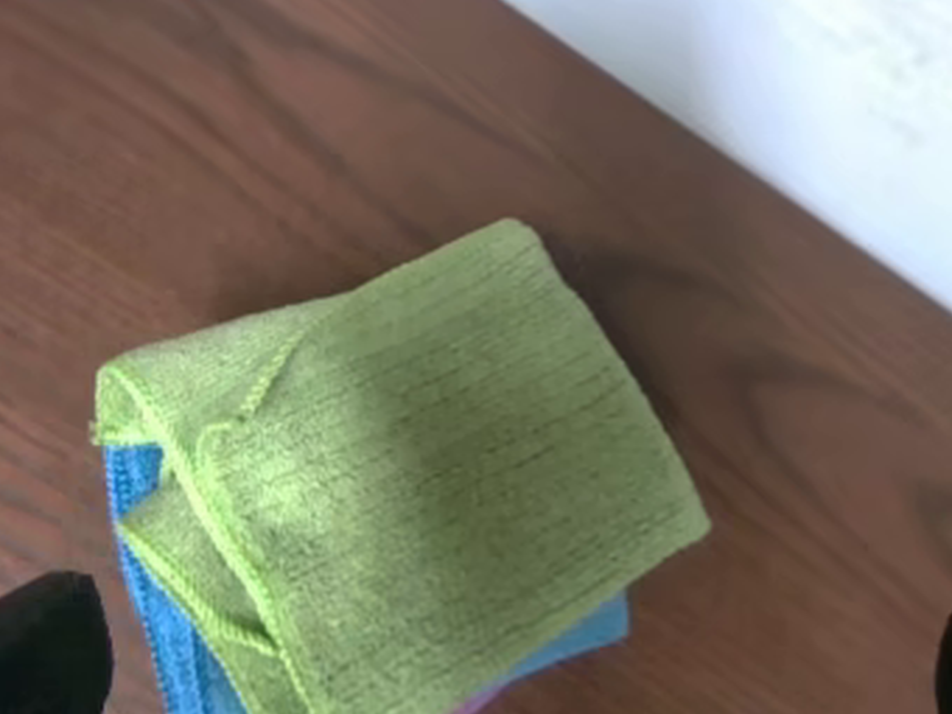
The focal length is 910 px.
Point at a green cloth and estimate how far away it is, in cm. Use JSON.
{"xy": [427, 491], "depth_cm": 25.9}
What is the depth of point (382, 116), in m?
0.40
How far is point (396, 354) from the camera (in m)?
0.27
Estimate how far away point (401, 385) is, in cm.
26.4
